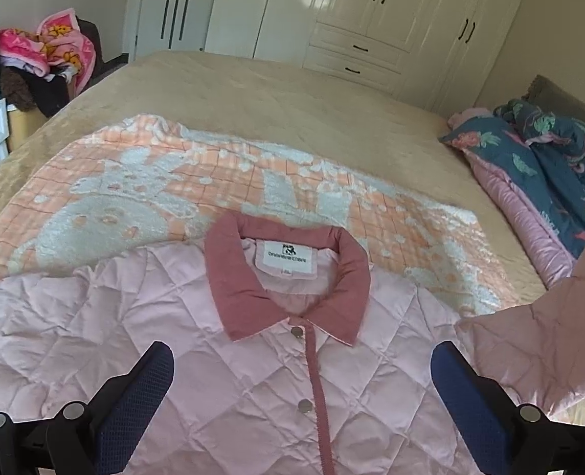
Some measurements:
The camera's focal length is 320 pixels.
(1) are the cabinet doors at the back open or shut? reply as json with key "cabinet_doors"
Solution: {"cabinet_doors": "shut"}
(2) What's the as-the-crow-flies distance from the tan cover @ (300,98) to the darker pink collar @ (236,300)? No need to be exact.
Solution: 933 mm
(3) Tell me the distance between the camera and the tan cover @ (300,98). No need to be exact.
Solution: 1081 mm
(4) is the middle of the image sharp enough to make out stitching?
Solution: Yes, the stitching lines on the fabric in the middle are clear enough to see.
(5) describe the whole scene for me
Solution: A pale pink quilted jacket with a darker pink collar is spread out over an orange-and-white patterned cloth on a wide tan surface that looks like a bed. Black gripper tips come in from the lower left and lower right. Cream cabinets with dark handles stand at the back, with colorful fabric piled at the left and right edges.
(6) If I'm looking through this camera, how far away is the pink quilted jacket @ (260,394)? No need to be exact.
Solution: 295 mm
